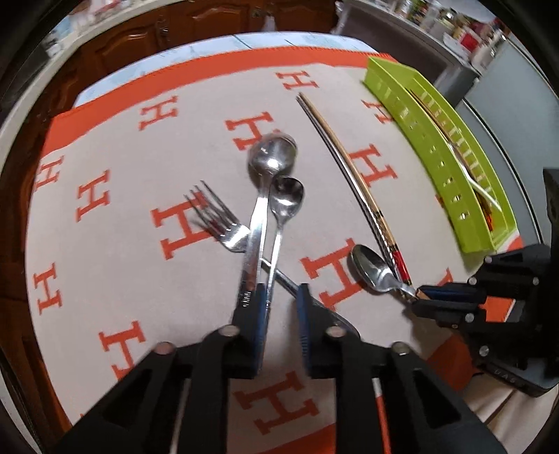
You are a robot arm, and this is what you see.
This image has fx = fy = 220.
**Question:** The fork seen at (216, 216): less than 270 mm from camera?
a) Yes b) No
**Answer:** a

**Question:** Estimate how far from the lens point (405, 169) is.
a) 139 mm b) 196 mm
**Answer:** b

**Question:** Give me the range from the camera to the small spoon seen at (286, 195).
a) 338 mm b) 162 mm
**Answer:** b

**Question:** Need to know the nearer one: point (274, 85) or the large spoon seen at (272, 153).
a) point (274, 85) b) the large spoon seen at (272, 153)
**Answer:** b

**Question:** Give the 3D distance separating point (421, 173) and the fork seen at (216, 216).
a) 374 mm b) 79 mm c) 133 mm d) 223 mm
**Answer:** d

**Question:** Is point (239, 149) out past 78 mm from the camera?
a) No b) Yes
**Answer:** b

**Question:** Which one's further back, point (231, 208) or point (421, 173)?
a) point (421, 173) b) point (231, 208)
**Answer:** a

